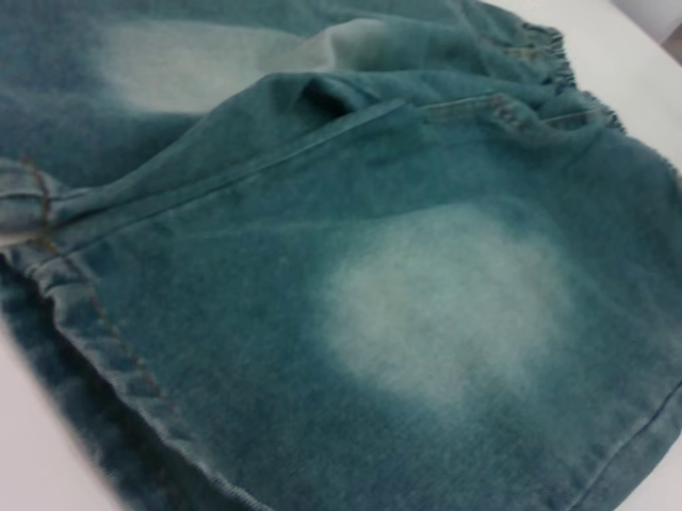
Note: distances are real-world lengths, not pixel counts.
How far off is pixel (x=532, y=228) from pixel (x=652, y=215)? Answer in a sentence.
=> The estimated distance from pixel (x=532, y=228) to pixel (x=652, y=215) is 9.7 cm.
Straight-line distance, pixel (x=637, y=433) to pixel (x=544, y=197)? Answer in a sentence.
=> Pixel (x=637, y=433) and pixel (x=544, y=197) are 14.8 cm apart.
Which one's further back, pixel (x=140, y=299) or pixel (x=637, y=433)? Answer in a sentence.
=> Out of pixel (x=140, y=299) and pixel (x=637, y=433), the one further from the camera is pixel (x=637, y=433).
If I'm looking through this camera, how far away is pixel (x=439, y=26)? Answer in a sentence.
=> The photo places pixel (x=439, y=26) at a depth of 41.6 cm.
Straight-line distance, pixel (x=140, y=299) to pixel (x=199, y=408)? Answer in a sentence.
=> The direct distance between pixel (x=140, y=299) and pixel (x=199, y=408) works out to 4.0 cm.
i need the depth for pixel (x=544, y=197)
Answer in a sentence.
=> Seen from the camera, pixel (x=544, y=197) lies at a depth of 38.3 cm.
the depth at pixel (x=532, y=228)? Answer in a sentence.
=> The estimated depth of pixel (x=532, y=228) from the camera is 35.7 cm.
